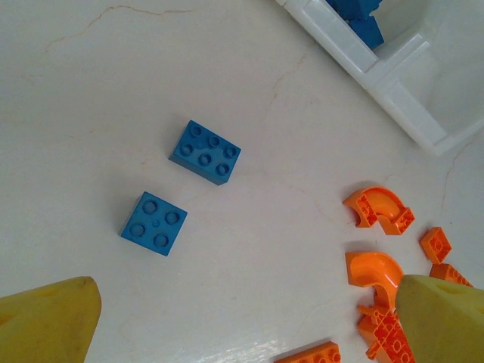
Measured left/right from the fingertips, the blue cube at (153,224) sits 5.8 centimetres to the left.
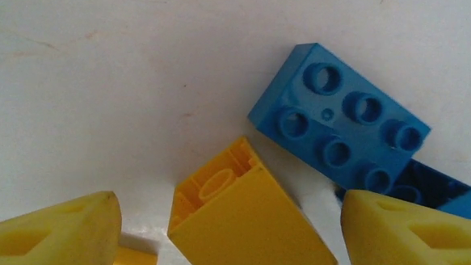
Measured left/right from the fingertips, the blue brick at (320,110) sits 2.7 centimetres to the right.
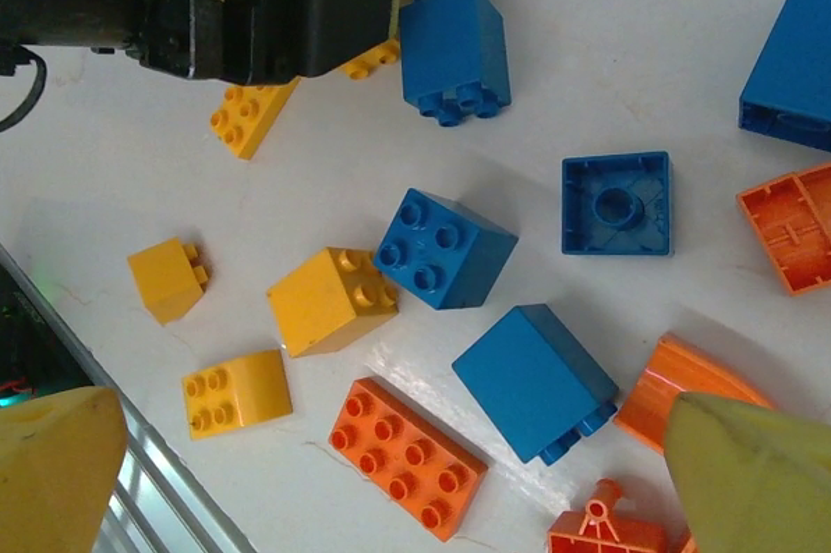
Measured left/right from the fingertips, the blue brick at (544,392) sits 4.6 centimetres to the right.
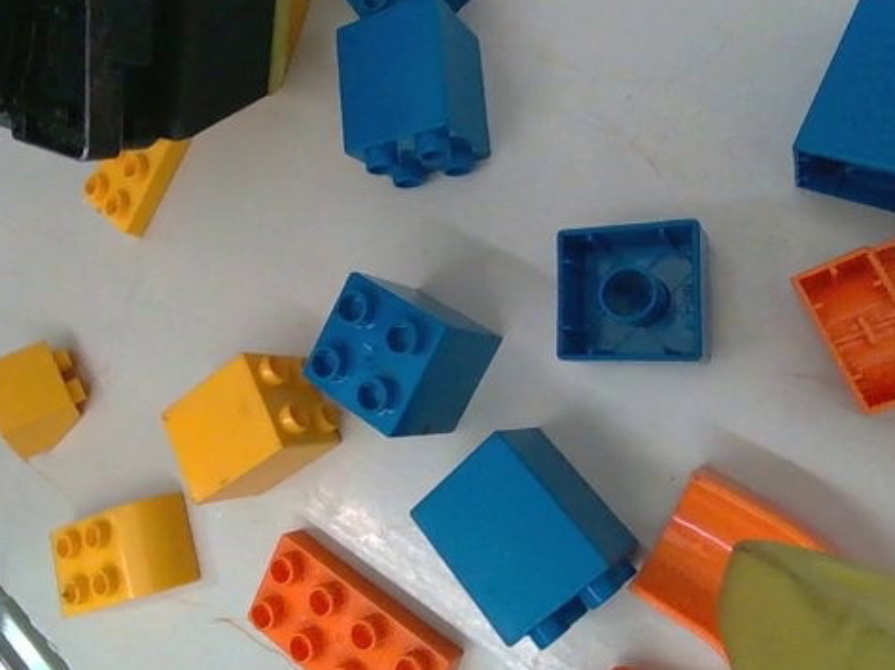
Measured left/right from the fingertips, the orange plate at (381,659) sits 0.9 centimetres to the right.
